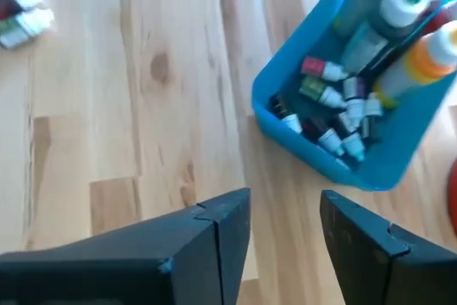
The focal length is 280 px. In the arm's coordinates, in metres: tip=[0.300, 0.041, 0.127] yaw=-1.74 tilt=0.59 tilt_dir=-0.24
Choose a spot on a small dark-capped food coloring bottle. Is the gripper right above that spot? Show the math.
Small dark-capped food coloring bottle: at (281, 110)
Going straight down, the gripper lands at: (266, 209)
Offset right in the image ≈ 0.011 m
Offset up in the image ≈ 0.088 m
Image right, in the arm's axes = (cos(yaw), sin(yaw)) = (cos(-1.74), sin(-1.74)) = (-0.168, -0.986)
Image up, in the arm's axes = (-sin(yaw), cos(yaw)) = (0.986, -0.168)
Move = offset right * image right + offset up * image up = 0.011 * (-0.168, -0.986) + 0.088 * (0.986, -0.168) = (0.085, -0.026) m
New position = tip + move = (0.300, 0.041) + (0.085, -0.026) = (0.385, 0.015) m
Distance to move = sqrt(0.085^2 + (-0.026)^2) = 0.089 m
Lined up (within 0.02 m)? 0.089 >= 0.02, so no
